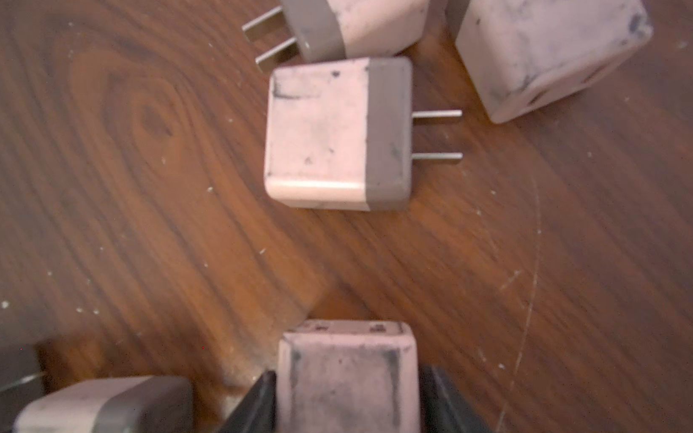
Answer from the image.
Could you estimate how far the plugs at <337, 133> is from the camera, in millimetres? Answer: 86 mm.
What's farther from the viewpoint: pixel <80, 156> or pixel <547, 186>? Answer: Pixel <80, 156>.
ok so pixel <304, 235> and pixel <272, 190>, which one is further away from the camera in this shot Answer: Pixel <304, 235>.
